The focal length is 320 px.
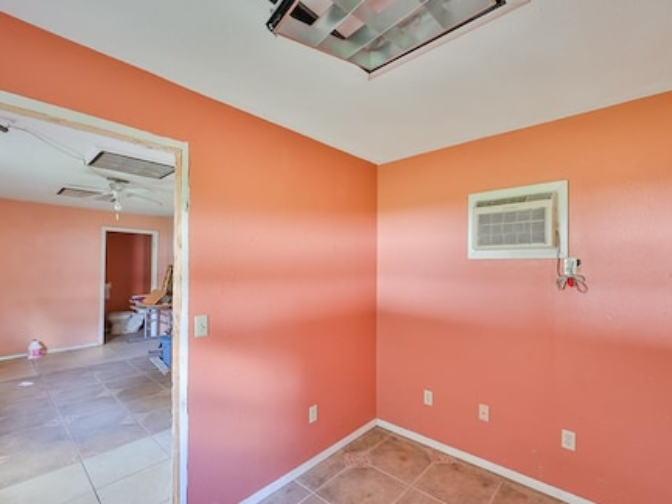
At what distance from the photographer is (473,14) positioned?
44.5 inches

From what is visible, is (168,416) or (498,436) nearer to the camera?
(498,436)

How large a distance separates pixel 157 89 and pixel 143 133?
23cm

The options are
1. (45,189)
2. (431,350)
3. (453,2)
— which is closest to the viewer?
(453,2)

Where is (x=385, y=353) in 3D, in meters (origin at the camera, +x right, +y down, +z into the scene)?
(0.45, 0.89, 2.75)

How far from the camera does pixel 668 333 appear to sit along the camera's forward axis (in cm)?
150

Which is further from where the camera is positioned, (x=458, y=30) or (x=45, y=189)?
(x=45, y=189)

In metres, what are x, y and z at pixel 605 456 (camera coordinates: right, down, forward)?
(1.51, 1.14, 1.64)

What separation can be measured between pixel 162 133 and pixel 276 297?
1072 millimetres

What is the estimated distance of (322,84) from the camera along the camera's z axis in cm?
165

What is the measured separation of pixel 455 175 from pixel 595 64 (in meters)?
1.03

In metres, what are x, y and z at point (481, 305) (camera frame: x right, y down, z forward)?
(1.03, 0.38, 2.16)

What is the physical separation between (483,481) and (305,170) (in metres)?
2.39

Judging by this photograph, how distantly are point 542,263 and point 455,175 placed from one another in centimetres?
87

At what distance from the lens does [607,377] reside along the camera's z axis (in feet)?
5.42

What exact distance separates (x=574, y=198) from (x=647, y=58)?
708mm

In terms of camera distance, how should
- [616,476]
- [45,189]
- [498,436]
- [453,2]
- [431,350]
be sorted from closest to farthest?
[453,2] → [616,476] → [498,436] → [431,350] → [45,189]

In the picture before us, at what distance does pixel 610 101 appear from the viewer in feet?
5.47

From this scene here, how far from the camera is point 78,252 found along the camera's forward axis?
536cm

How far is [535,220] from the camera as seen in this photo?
6.23ft

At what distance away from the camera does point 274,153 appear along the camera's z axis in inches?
82.7

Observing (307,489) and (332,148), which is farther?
(332,148)

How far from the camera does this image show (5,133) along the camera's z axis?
242cm
